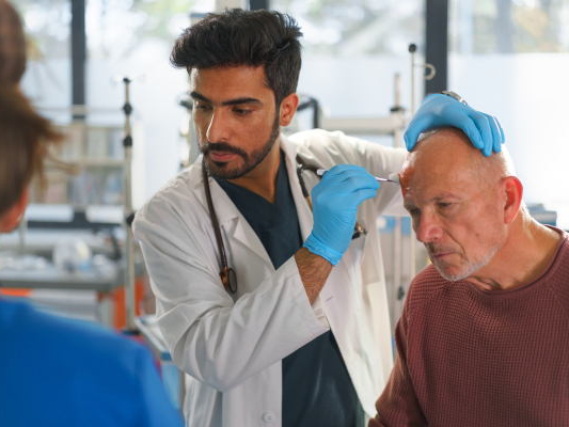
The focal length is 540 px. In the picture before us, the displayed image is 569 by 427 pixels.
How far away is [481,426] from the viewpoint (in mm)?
1137

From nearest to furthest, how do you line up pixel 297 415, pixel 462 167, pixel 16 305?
pixel 16 305 → pixel 462 167 → pixel 297 415

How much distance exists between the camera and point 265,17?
1373 millimetres

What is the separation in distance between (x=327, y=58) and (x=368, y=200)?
2.49 meters

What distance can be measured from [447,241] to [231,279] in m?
0.51

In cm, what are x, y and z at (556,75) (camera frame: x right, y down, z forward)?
(168, -86, 333)

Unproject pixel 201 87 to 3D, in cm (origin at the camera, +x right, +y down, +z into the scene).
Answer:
(-20, -30, 128)

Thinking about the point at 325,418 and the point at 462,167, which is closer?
the point at 462,167

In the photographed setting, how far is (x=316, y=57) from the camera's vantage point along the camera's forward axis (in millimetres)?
3765

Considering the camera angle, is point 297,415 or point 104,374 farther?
point 297,415

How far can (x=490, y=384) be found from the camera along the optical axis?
3.73 ft

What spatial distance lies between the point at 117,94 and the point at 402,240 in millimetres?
2813

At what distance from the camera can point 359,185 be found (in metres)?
1.21

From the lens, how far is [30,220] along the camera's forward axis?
4544mm

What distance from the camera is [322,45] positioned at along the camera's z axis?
3778 mm

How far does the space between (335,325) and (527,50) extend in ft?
9.20

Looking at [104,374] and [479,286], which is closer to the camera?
[104,374]

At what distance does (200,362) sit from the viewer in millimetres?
1136

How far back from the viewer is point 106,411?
52 centimetres

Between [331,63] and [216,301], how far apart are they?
2.88 metres

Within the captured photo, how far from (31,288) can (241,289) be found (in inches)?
94.4

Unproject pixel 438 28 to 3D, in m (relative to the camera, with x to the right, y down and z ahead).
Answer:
(1.00, -1.20, 3.49)

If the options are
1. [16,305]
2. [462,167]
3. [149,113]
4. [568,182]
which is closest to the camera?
[16,305]
